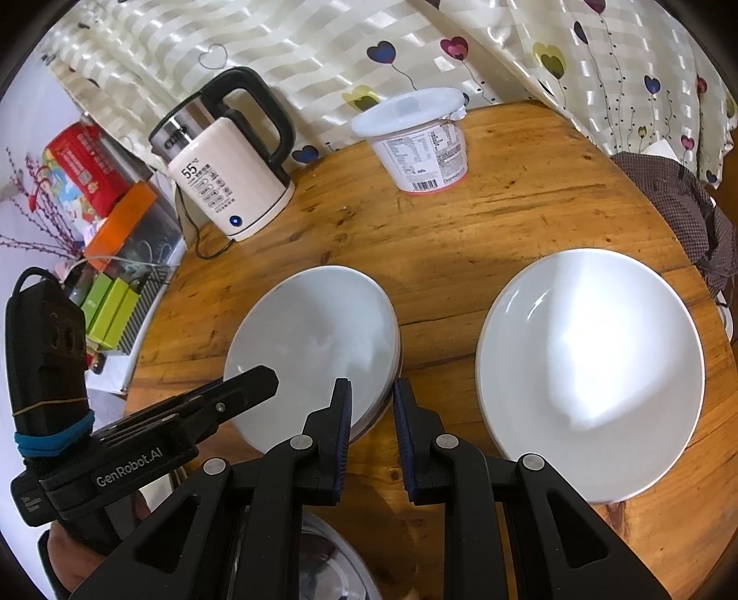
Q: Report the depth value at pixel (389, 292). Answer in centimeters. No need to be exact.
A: roughly 22 centimeters
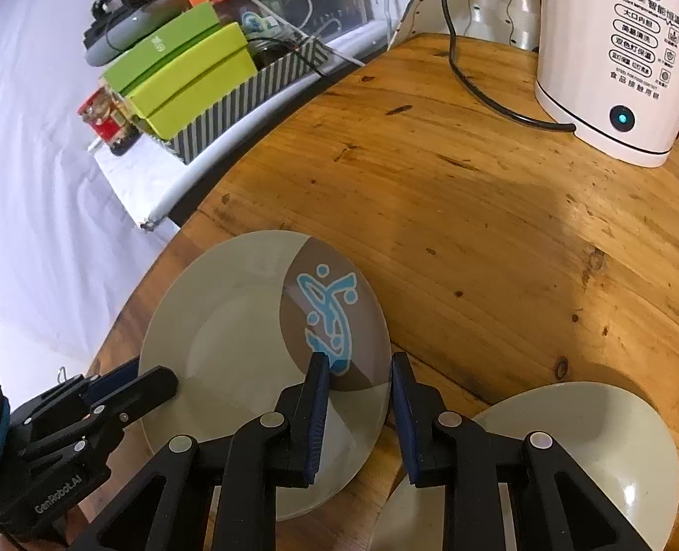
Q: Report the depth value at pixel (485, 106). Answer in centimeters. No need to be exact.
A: roughly 20 centimeters
